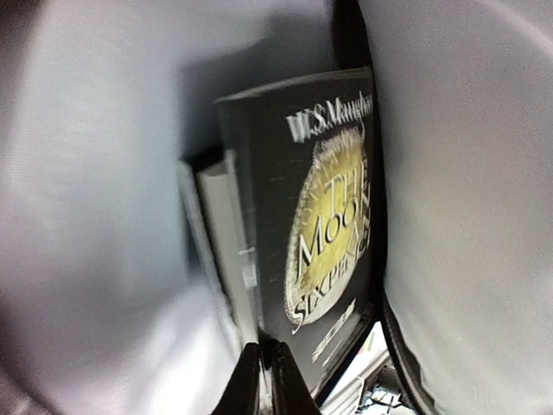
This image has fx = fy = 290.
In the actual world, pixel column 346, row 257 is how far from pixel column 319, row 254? 25 mm
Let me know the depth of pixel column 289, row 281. 97 mm
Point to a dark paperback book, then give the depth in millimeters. column 315, row 225, 105 mm
